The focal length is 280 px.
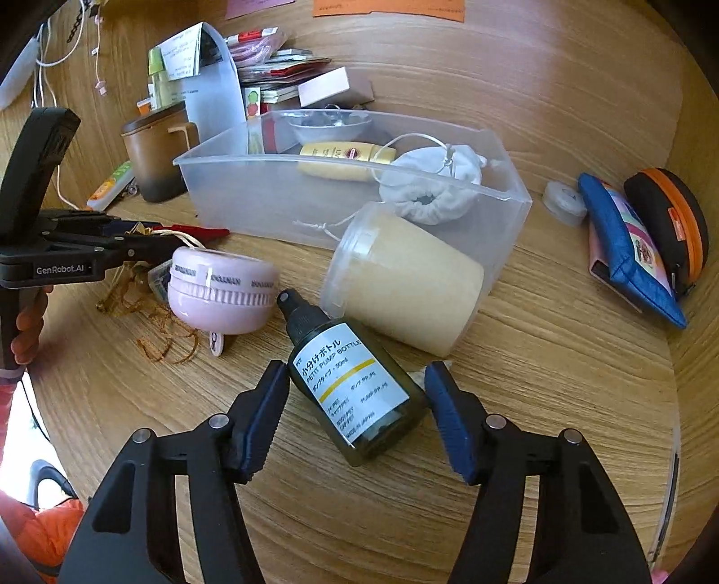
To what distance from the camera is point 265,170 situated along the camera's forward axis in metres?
0.160

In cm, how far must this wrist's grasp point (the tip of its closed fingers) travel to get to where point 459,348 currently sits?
6.4

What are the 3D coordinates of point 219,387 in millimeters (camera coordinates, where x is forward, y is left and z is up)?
(132, 74, -48)

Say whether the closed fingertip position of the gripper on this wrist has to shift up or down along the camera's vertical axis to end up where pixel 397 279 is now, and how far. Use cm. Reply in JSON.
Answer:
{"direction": "up", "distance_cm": 4.4}

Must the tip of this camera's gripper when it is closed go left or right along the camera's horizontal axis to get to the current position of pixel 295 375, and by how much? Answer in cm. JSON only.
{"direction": "left", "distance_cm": 2.5}

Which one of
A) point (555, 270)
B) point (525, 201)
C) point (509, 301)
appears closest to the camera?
point (525, 201)

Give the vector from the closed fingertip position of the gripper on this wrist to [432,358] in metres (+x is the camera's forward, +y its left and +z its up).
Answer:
(0.017, -0.041, 0.003)

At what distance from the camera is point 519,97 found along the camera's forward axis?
22.7 cm

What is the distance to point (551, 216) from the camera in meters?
0.265

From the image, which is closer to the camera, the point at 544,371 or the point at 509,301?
the point at 544,371

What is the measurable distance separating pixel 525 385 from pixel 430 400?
0.269ft

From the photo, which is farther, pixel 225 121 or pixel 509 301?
pixel 225 121

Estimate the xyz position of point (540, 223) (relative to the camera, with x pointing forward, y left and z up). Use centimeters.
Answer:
(25.1, -20.6, 8.4)

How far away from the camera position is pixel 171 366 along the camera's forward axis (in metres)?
0.137

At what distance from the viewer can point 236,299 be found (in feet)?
0.381

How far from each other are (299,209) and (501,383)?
170mm

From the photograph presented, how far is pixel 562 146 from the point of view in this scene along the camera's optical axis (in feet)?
0.788

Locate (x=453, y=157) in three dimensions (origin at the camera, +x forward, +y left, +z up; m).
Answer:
(0.194, -0.079, 0.114)

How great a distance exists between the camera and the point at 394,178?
141 mm

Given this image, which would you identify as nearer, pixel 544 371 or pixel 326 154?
pixel 544 371

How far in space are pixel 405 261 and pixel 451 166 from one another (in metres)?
0.130

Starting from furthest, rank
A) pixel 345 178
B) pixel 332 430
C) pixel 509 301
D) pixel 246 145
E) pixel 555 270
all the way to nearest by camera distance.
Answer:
pixel 246 145 > pixel 555 270 > pixel 509 301 > pixel 345 178 > pixel 332 430

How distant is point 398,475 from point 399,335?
0.218 feet

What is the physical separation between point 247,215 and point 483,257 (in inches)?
6.88

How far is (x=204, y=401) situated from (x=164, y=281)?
90 millimetres

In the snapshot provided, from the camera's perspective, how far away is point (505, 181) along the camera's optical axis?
0.502 feet

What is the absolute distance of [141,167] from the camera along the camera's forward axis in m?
0.227
